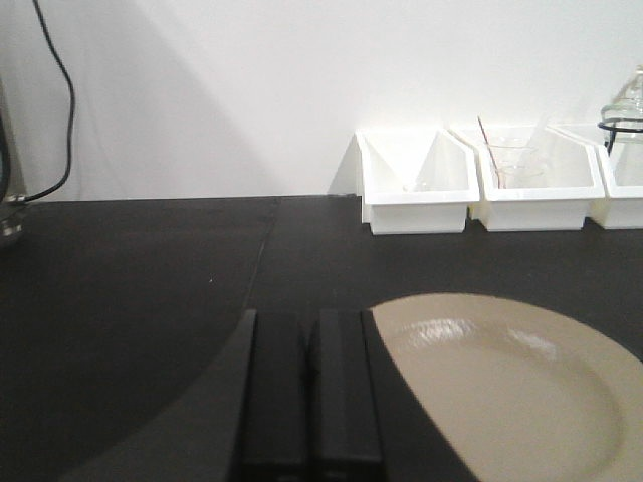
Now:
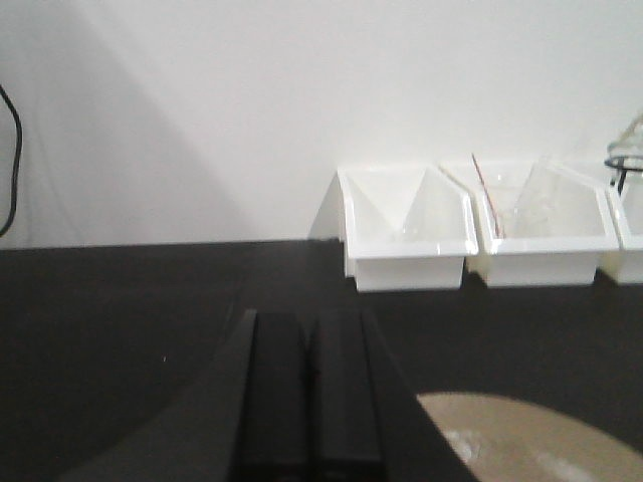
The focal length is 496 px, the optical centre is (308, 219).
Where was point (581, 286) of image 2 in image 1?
[571, 230]
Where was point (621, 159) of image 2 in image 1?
[614, 121]
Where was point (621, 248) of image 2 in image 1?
[607, 196]
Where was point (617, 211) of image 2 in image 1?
[605, 165]
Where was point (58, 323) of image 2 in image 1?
[118, 257]
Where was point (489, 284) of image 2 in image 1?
[490, 228]
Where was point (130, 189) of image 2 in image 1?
[169, 148]
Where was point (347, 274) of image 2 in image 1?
[363, 221]
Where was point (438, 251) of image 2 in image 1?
[444, 199]
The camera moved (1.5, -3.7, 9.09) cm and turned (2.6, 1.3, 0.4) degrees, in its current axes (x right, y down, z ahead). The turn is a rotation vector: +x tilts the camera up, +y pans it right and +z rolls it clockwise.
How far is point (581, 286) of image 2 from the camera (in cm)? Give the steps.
Same point in image 1: (571, 230)
Lens distortion: small
With the camera's turn undone = (571, 230) rotated by (-2.6, -1.3, -0.4) degrees = (557, 251)
Disparity in y = 251 - 286 = -35 px
Pixels from centre = 251 - 219 = 32 px
Depth = (focal length · move down - pixels from centre · move ahead) / disparity = (496 · (-3.7) - 32 · 9.09) / (-35) = (-1835.2 - 290.88) / (-35) = -2126.08 / (-35) = 60.7 cm
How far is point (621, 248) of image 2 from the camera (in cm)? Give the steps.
Same point in image 1: (607, 196)
Lens distortion: small
With the camera's turn undone = (607, 196) rotated by (-2.6, -1.3, -0.4) degrees = (591, 217)
Disparity in y = 217 - 248 = -31 px
Pixels from centre = 217 - 219 = -2 px
Depth = (focal length · move down - pixels from centre · move ahead) / disparity = (496 · (-3.7) - (-2) · 9.09) / (-31) = (-1835.2 - (-18.18)) / (-31) = -1817.02 / (-31) = 58.6 cm
